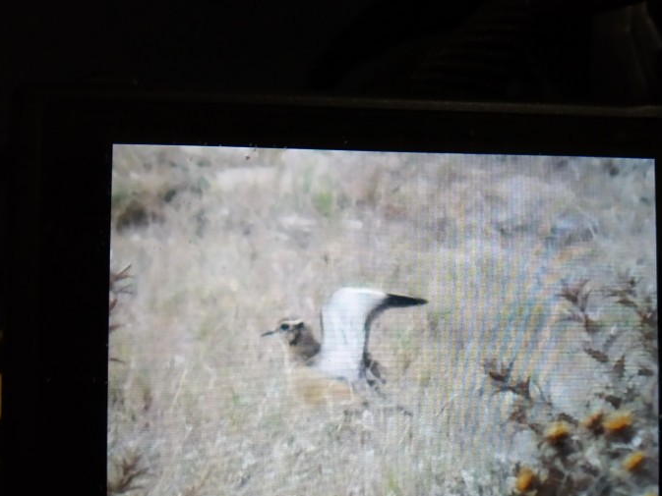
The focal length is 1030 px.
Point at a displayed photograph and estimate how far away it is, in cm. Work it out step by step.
Position in the image: (379, 357)
Endpoints: (111, 360), (654, 353)
Apparent span = sqrt((654 - 111)^2 + (360 - 353)^2) = 543 px
True span: about 6.1 cm
Depth = focal length * true span / apparent span = 1030 * 6.1 / 543 = 11.6 cm
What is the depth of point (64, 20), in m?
0.13
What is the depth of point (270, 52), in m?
0.14
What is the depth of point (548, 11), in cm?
12.7
